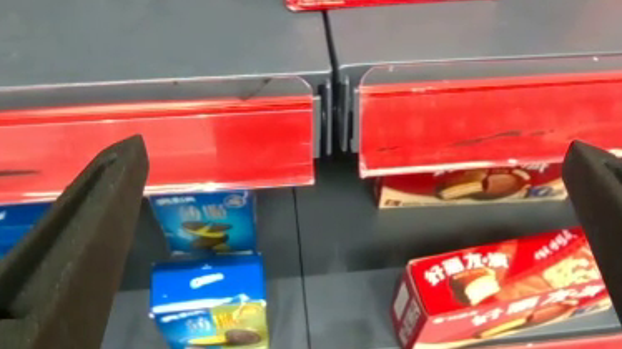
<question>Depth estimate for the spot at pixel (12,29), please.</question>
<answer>Measured from the camera, the spot at pixel (12,29) is 23.9 centimetres away.</answer>
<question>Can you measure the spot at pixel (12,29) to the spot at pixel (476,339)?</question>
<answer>The estimated distance from the spot at pixel (476,339) to the spot at pixel (12,29) is 51.3 centimetres.</answer>
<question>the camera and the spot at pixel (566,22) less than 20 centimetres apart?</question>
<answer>No</answer>
